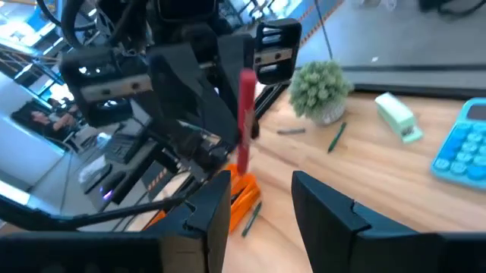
<question>Which side of the frame should the arm head for if it wants to avoid the mint-green block @ [399, 117]: left or right?</question>
<answer>left</answer>
<question>Seen from the camera, to align the gripper with the blue calculator, should I move the gripper left or right?</question>
<answer>right</answer>
